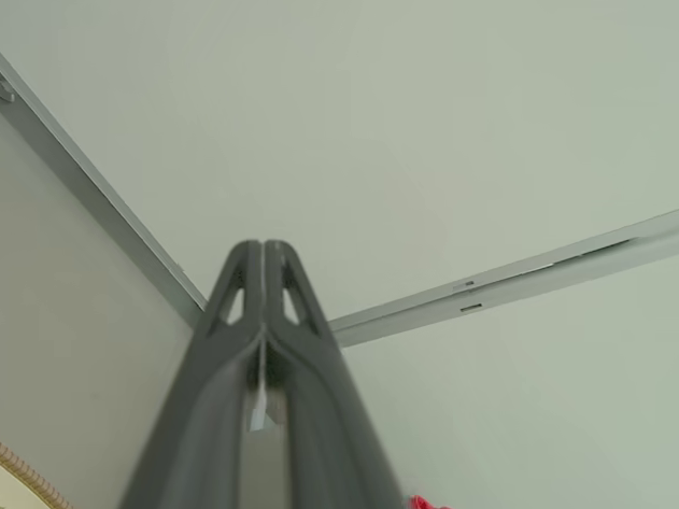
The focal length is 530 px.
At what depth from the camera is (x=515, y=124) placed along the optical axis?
68.8 cm

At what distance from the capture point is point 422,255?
82.2 centimetres

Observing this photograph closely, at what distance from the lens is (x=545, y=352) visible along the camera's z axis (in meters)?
0.963

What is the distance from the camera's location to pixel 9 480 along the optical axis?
376 millimetres

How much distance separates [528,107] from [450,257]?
24.7 cm

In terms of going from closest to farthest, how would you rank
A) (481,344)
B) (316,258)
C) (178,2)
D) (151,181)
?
(178,2) → (151,181) → (316,258) → (481,344)

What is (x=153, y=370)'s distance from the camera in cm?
78.9

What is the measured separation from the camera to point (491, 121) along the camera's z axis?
2.243ft

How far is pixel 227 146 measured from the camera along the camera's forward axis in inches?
26.81

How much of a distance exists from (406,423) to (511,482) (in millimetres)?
319

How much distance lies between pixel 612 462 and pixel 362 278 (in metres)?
0.725

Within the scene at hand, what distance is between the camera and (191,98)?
0.634 metres

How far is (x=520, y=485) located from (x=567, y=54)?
96.1 centimetres

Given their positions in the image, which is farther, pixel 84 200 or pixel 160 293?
pixel 160 293

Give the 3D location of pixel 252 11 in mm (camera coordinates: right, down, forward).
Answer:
(-95, -273, 573)

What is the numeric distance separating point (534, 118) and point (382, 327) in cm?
40.9

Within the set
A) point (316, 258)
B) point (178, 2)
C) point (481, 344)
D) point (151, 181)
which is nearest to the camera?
point (178, 2)

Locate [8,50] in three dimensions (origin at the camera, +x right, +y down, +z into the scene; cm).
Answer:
(-40.0, -25.0, 57.5)

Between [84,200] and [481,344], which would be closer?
[84,200]

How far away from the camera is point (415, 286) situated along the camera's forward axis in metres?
0.864

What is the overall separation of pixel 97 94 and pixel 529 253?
0.645m

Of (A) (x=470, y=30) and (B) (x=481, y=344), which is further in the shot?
(B) (x=481, y=344)

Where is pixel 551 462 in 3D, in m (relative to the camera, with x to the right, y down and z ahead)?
(0.429, 0.425, 1.180)
